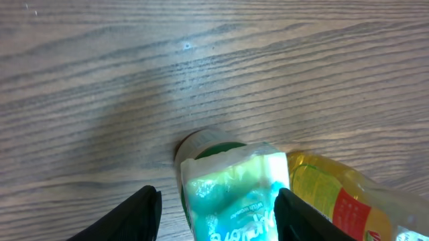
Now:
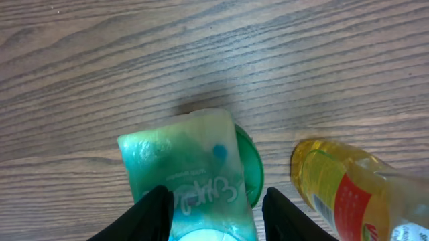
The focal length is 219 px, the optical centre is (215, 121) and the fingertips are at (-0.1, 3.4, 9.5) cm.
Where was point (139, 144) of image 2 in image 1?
[207, 186]
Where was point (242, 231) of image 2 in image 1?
out of view
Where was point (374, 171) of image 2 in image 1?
[367, 187]
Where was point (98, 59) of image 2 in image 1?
[88, 72]
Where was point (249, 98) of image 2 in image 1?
[245, 116]
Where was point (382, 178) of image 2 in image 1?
[375, 193]
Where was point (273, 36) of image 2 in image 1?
[268, 60]
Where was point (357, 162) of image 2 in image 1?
[350, 178]
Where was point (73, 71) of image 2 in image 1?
[55, 85]
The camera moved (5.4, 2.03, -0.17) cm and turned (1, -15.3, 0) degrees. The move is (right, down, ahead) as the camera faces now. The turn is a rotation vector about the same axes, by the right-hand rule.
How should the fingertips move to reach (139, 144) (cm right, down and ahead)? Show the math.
Match in image 1: (207, 186)
Lens distortion: small
Corrected for the turn = (207, 186) rotated by (-1, 15.3, 0) degrees = (267, 192)
Disparity in x = 267 - 139 = 128 px
Pixels from centre = 267 - 215 = 52 px
Depth = (focal length * move right - pixels from centre * move ahead) / disparity = (219 * 5.4 - 52 * (-0.17)) / 128 = (1182.6 - (-8.84)) / 128 = 1191.44 / 128 = 9.3 cm
Right of the camera = (x - centre x) * depth / focal length = (139 - 215) * 9.3 / 219 = -3.2 cm
Down from the camera = (y - centre y) * depth / focal length = (144 - 121) * 9.3 / 219 = 1.0 cm
Offset = (right, down, depth) - fingertips = (-3.2, 1.0, 9.3) - (-0.1, 3.4, 9.5) = (-3.1, -2.4, -0.2) cm
Between the fingers? no
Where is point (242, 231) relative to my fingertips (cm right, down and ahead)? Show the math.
Match in image 1: out of view, so can't triangulate
Estimated depth ~ 9.6 cm
Right of the camera = (x - centre x) * depth / focal length = (242 - 215) * 9.6 / 219 = 1.2 cm
Down from the camera = (y - centre y) * depth / focal length = (231 - 121) * 9.6 / 219 = 4.8 cm
Offset = (right, down, depth) - fingertips = (1.2, 4.8, 9.6) - (-0.1, 3.4, 9.5) = (1.3, 1.4, 0.1) cm
Between the fingers? maybe
